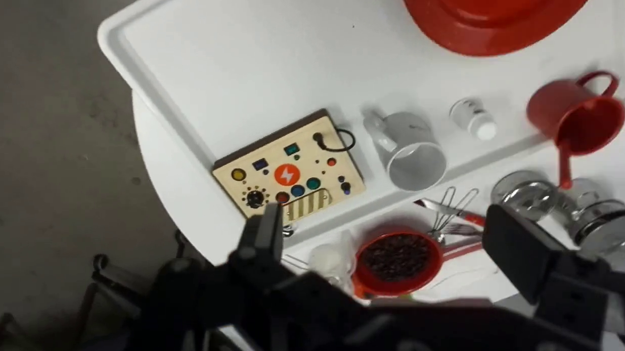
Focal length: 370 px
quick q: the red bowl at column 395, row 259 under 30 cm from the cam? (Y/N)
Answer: N.
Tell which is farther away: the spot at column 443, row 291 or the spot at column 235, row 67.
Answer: The more distant is the spot at column 443, row 291.
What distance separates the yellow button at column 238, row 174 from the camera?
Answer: The camera is 57 cm from the yellow button at column 238, row 174.
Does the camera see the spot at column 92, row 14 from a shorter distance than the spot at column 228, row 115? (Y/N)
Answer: N.
